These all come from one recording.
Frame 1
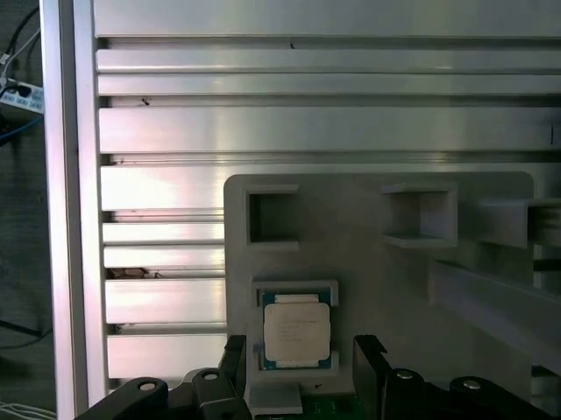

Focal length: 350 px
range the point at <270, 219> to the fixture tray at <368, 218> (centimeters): 6.7
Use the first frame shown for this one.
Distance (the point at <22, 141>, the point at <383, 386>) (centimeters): 124.5
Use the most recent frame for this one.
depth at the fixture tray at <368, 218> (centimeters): 23.8
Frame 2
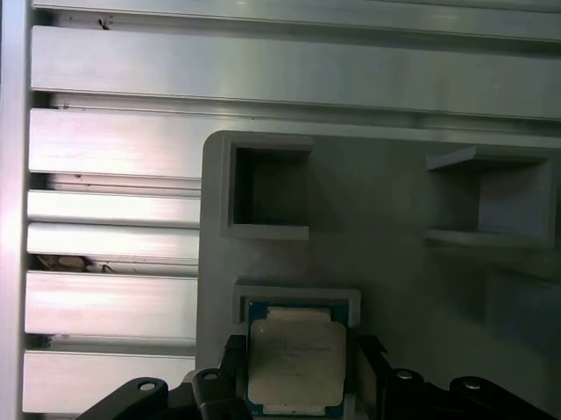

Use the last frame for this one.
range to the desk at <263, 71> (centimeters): 17.0
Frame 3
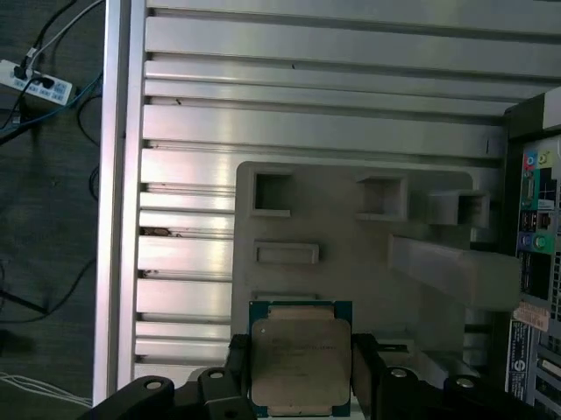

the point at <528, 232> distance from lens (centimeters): 29.7
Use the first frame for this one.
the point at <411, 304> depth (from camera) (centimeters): 24.2
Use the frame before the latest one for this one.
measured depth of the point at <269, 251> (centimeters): 16.6
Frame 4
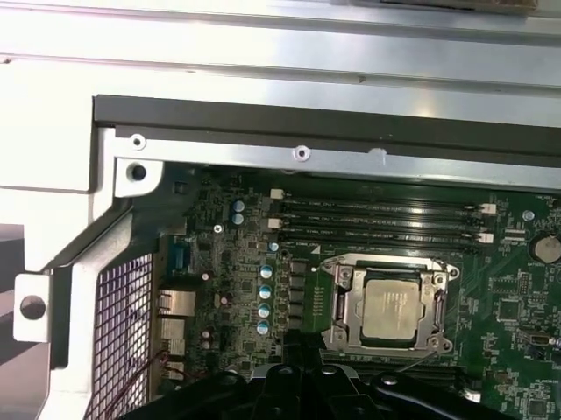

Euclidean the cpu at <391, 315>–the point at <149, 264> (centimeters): 17.3
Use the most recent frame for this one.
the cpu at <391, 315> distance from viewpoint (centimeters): 25.4
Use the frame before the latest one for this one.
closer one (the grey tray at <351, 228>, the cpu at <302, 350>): cpu
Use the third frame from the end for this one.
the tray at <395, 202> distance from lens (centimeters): 16.7
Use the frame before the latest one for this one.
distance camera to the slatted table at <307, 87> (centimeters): 31.9
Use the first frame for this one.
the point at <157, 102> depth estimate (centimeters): 24.1
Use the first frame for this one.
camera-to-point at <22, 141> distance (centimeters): 102.5
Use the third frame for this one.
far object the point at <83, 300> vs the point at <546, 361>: point at <83, 300>
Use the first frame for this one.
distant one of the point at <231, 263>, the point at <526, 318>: point at <231, 263>
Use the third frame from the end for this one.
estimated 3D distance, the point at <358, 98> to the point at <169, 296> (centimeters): 13.5
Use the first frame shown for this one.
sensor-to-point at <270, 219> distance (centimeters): 23.7
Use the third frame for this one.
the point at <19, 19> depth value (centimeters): 109.6
